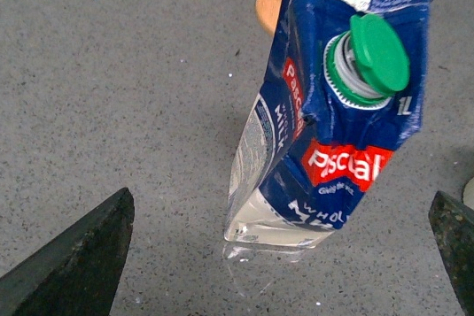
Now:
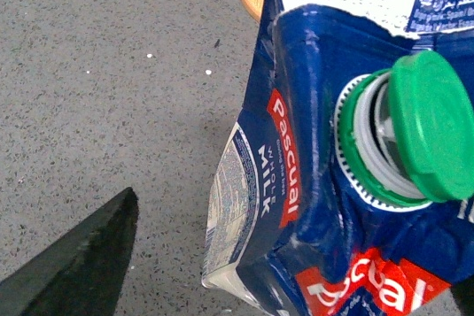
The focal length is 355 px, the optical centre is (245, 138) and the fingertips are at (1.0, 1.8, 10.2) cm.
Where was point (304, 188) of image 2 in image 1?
[305, 91]
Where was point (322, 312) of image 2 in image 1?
[317, 174]
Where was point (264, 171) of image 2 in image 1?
[279, 123]
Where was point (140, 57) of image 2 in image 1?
[174, 62]
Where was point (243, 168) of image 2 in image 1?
[262, 129]
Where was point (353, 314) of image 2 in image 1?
[339, 196]
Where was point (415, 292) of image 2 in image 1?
[374, 164]
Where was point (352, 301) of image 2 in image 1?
[338, 183]
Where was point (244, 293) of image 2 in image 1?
[264, 207]
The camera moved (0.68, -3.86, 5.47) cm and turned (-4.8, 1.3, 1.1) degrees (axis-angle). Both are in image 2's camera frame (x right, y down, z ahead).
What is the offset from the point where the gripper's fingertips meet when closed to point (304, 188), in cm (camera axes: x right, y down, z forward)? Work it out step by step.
Same point in image 1: (305, 91)
Lens distortion: small
With the camera's turn undone = (305, 91) rotated by (4.8, -1.3, -1.1) degrees = (296, 59)
Parallax in y = 59 - 188 = -129 px
Pixels from centre = 59 - 138 = -79 px
Depth = (focal length * move down - pixels from centre * move ahead) / parallax = (355 * (-3.86) - (-79) * 5.47) / (-129) = (-1370.3 - (-432.13)) / (-129) = -938.17 / (-129) = 7.3 cm
Right of the camera = (x - centre x) * depth / focal length = (304 - 245) * 7.3 / 355 = 1.2 cm
Down from the camera = (y - centre y) * depth / focal length = (188 - 138) * 7.3 / 355 = 1.0 cm
Offset = (right, down, depth) - fingertips = (1.2, 1.0, 7.3) - (1.0, 1.8, 10.2) = (0.2, -0.8, -2.9) cm
Would closing now pinch that exact spot? no
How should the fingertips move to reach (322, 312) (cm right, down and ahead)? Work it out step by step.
Same point in image 1: (317, 174)
Lens distortion: small
With the camera's turn undone = (317, 174) rotated by (4.8, -1.3, -1.1) degrees = (309, 143)
Parallax in y = 143 - 312 = -169 px
Pixels from centre = 143 - 138 = 5 px
Depth = (focal length * move down - pixels from centre * move ahead) / parallax = (355 * (-3.86) - 5 * 5.47) / (-169) = (-1370.3 - 27.35) / (-169) = -1397.65 / (-169) = 8.3 cm
Right of the camera = (x - centre x) * depth / focal length = (322 - 245) * 8.3 / 355 = 1.8 cm
Down from the camera = (y - centre y) * depth / focal length = (312 - 138) * 8.3 / 355 = 4.1 cm
Offset = (right, down, depth) - fingertips = (1.8, 4.1, 8.3) - (1.0, 1.8, 10.2) = (0.8, 2.3, -1.9) cm
Would closing now pinch that exact spot? maybe
